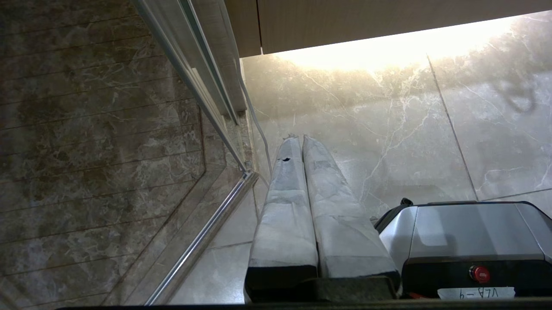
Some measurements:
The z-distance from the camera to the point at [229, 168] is 75.9 cm.
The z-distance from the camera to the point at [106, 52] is 87.4 cm.
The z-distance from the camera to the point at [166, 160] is 77.7 cm.
